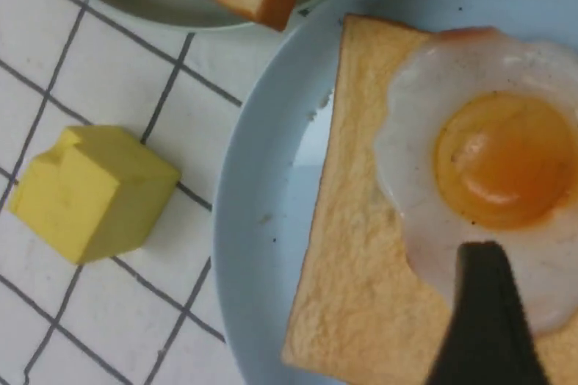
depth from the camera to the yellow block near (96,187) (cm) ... 22.6
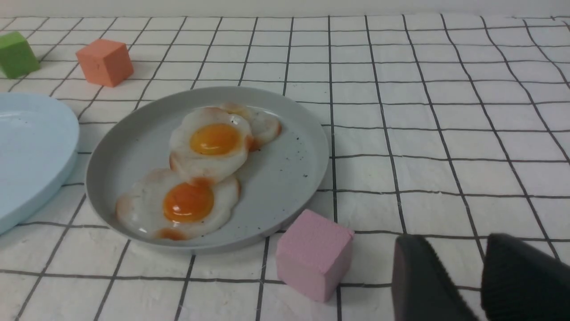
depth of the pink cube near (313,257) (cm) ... 22.7
